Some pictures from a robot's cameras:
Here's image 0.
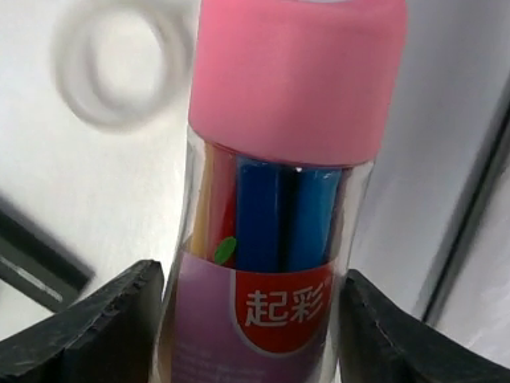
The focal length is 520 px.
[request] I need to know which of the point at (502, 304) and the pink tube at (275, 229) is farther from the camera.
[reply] The point at (502, 304).
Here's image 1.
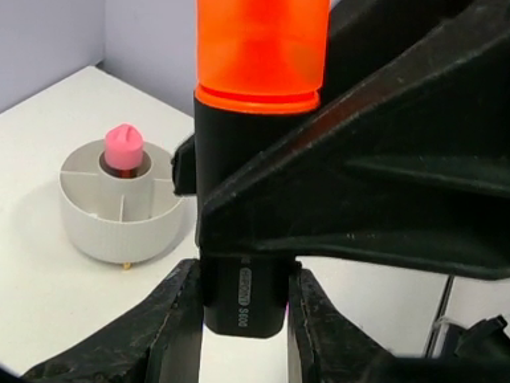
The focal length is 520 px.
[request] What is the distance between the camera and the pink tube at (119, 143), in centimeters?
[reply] Roughly 57.8 cm.
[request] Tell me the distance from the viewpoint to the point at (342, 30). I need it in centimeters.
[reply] Roughly 13.1 cm.
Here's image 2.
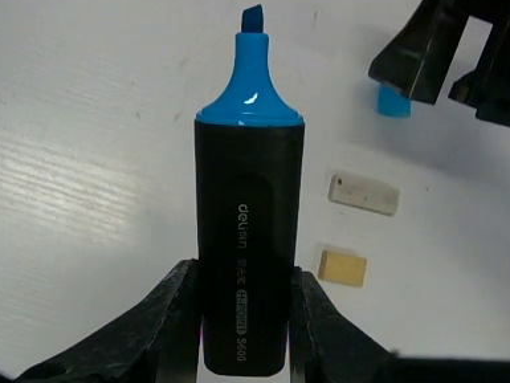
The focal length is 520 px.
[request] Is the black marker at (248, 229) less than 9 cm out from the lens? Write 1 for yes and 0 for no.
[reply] 0
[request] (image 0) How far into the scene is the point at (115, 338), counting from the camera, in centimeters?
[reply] Roughly 10.6 cm.
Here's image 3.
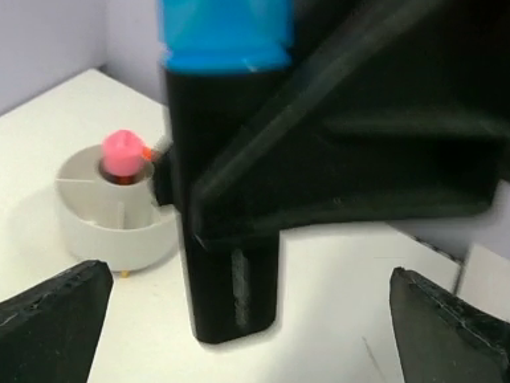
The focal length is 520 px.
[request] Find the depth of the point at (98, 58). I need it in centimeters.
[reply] Roughly 94.1 cm.
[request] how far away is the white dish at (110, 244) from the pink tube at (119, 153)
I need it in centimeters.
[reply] Roughly 10.4 cm.
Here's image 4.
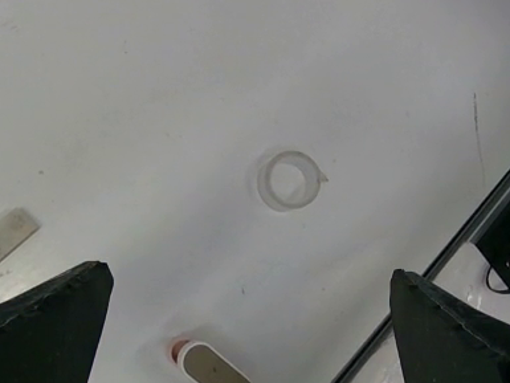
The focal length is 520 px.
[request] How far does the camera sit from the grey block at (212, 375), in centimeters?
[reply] Roughly 36.4 cm.
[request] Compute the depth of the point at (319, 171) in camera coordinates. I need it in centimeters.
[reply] Roughly 46.9 cm.
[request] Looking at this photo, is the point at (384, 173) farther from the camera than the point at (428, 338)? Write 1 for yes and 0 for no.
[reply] 1
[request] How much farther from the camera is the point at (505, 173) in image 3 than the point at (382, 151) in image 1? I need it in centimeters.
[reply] 2.2 cm.
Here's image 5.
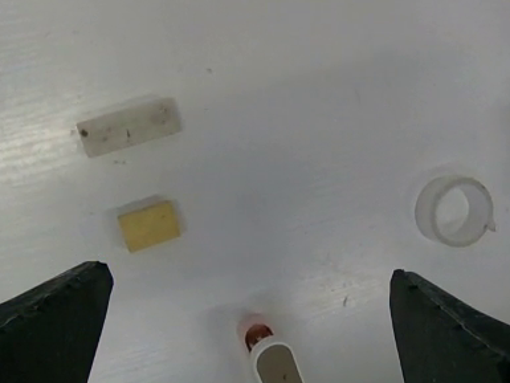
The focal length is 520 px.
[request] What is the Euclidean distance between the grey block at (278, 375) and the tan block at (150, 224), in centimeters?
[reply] Roughly 12.0 cm.
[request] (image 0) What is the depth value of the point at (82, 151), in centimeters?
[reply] Roughly 23.1 cm.
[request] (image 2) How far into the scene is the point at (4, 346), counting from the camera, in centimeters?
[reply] Roughly 32.9 cm.
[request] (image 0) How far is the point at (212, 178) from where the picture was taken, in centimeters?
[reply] Roughly 10.4 cm.
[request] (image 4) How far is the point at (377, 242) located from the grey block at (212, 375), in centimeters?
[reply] Roughly 20.0 cm.
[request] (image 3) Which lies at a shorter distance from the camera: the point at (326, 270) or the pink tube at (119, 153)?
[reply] The pink tube at (119, 153).
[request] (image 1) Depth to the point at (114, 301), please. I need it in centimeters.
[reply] Roughly 60.6 cm.
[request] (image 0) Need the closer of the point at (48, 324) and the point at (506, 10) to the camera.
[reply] The point at (48, 324).
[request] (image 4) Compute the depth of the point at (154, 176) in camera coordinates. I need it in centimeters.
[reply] Roughly 41.5 cm.
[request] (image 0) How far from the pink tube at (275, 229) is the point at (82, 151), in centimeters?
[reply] Roughly 15.3 cm.
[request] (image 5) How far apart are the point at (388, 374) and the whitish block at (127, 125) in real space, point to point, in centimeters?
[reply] Roughly 25.5 cm.
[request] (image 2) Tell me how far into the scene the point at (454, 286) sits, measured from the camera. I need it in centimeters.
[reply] Roughly 41.7 cm.
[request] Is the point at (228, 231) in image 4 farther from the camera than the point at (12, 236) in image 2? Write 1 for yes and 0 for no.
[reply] 1
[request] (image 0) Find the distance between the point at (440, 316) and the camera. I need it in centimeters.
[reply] Roughly 22.7 cm.
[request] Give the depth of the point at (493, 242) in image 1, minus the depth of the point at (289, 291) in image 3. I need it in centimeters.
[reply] -54.1 cm.
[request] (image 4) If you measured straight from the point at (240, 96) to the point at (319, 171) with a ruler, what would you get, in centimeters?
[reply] Roughly 9.7 cm.
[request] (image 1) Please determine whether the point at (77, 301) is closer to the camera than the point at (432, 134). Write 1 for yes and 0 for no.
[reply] 0
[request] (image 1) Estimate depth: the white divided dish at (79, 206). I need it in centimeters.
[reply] Roughly 62.2 cm.
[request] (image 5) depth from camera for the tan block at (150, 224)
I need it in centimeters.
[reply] Roughly 30.8 cm.
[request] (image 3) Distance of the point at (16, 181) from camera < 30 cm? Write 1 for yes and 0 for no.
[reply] 0
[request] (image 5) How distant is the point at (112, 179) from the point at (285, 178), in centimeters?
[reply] Roughly 10.7 cm.
